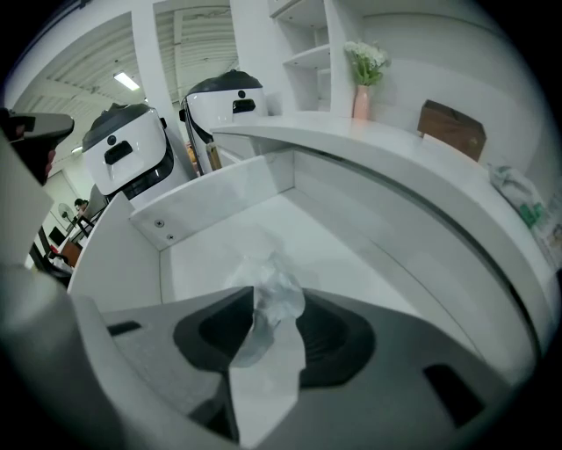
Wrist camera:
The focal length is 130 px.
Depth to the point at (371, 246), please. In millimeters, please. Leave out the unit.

156

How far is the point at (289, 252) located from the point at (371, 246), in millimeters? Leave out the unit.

113

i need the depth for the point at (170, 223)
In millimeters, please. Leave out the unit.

173

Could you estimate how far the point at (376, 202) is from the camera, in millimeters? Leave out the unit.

134

